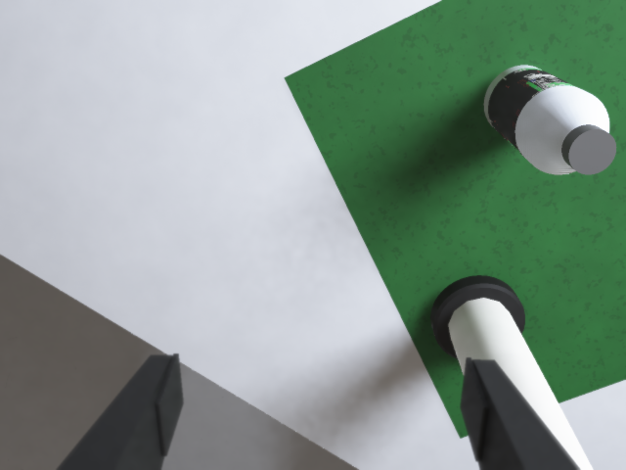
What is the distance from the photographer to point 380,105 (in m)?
0.549

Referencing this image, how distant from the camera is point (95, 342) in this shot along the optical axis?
4.513 feet

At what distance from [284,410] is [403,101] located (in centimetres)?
35.3

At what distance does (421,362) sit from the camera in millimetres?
657

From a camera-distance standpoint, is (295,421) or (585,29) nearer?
(585,29)

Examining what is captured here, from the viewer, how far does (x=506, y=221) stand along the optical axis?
592mm

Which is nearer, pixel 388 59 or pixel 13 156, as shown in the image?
pixel 388 59

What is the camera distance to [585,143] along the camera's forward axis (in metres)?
0.399

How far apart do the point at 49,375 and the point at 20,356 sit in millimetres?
75

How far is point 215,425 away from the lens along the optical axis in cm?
146.5

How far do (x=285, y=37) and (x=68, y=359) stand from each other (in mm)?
1103

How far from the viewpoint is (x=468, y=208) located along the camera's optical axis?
23.10 inches

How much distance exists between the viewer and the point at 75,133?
1.840 feet

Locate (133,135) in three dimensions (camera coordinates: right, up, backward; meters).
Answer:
(-0.160, 0.089, -0.561)

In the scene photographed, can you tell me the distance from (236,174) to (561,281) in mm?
333

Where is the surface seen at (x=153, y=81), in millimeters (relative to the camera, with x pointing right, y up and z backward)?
(-138, 132, -542)

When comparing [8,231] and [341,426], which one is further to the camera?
[341,426]
